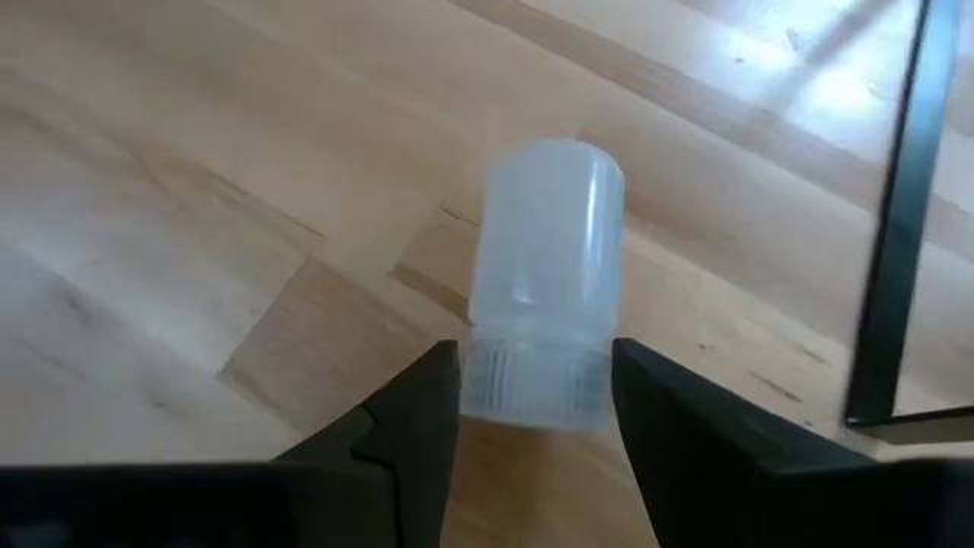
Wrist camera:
The gripper must shift which way to line up with the black leg at pixel (x=898, y=215), left or right?
=> right
Tell me whether the black leg at pixel (x=898, y=215) is above or below the gripper axis in the wrist view, and how far.
=> up 2.1 centimeters
